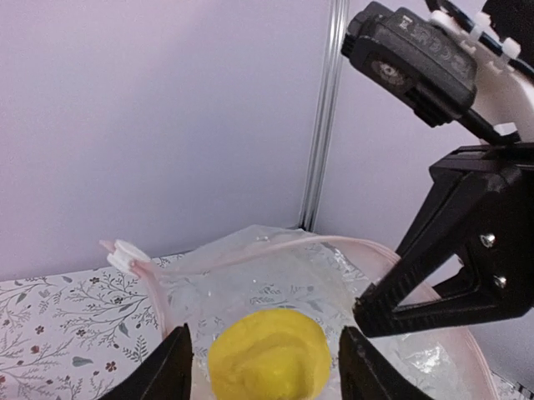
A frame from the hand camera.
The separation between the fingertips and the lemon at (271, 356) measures 0.8 centimeters.
